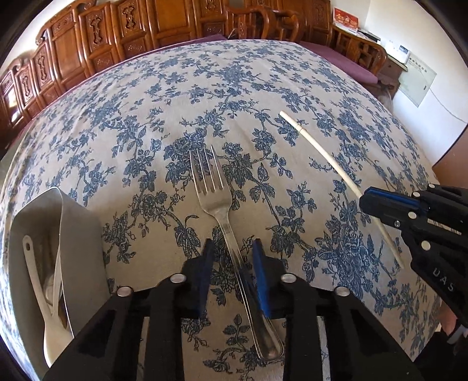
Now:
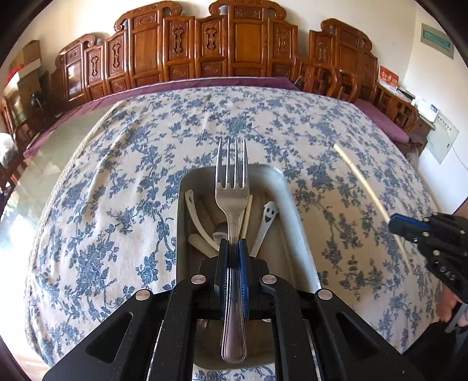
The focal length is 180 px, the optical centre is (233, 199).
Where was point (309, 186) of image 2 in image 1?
[159, 182]
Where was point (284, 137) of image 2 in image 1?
[152, 106]
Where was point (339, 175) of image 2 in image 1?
[233, 140]
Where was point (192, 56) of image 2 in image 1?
[113, 41]
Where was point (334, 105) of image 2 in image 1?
[263, 45]
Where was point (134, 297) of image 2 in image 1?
on the gripper
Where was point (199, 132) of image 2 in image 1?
[65, 140]
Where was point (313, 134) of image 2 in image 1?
[205, 86]
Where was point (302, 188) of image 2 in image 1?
[146, 188]
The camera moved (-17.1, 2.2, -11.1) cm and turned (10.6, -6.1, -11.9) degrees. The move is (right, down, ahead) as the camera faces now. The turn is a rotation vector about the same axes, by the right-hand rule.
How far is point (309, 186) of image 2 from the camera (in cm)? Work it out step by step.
Same point in image 1: (159, 182)
Lens distortion: too large to triangulate
Depth ≈ 27.2 cm
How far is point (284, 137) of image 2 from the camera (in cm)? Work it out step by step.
Same point in image 1: (152, 106)
Lens distortion: too large to triangulate
Depth ≈ 35.3 cm
